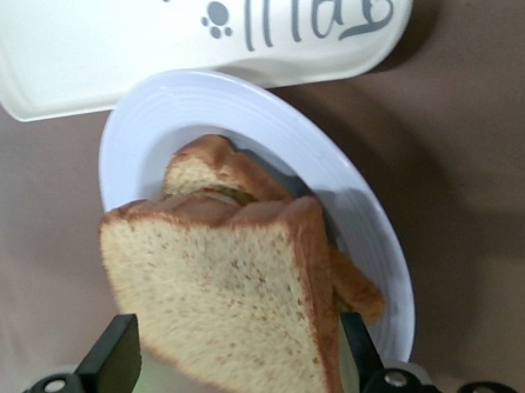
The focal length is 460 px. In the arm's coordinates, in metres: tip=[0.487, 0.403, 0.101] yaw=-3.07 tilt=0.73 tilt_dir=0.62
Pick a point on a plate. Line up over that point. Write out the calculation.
Plate: pixel (175, 107)
Where the gripper would land: (289, 279)
Gap right in the image ≈ -0.097 m
Gap up in the image ≈ 0.044 m
Image right, in the arm's axes = (cos(yaw), sin(yaw)) = (cos(-3.07), sin(-3.07)) = (-0.997, -0.072)
Image up, in the arm's axes = (-sin(yaw), cos(yaw)) = (0.072, -0.997)
Move = gap right · image right + gap up · image up = -0.097 · (-0.997, -0.072) + 0.044 · (0.072, -0.997) = (0.100, -0.037) m
Target = tip + move = (0.487, 0.403) + (0.100, -0.037) = (0.587, 0.366) m
Distance to move = √(0.100² + (-0.037)²) = 0.107 m
Lined up to begin with (within 0.02 m)? 0.107 ≥ 0.02, so no
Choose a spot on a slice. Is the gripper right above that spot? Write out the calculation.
Slice: pixel (225, 284)
Where the gripper would land: (289, 279)
Gap right in the image ≈ -0.034 m
Gap up in the image ≈ -0.018 m
Image right, in the arm's axes = (cos(yaw), sin(yaw)) = (cos(-3.07), sin(-3.07)) = (-0.997, -0.072)
Image up, in the arm's axes = (-sin(yaw), cos(yaw)) = (0.072, -0.997)
Move = gap right · image right + gap up · image up = -0.034 · (-0.997, -0.072) + (-0.018) · (0.072, -0.997) = (0.033, 0.020) m
Target = tip + move = (0.487, 0.403) + (0.033, 0.020) = (0.520, 0.423) m
Distance to move = √(0.033² + 0.020²) = 0.039 m
Lined up (within 0.02 m)? 0.039 ≥ 0.02, so no
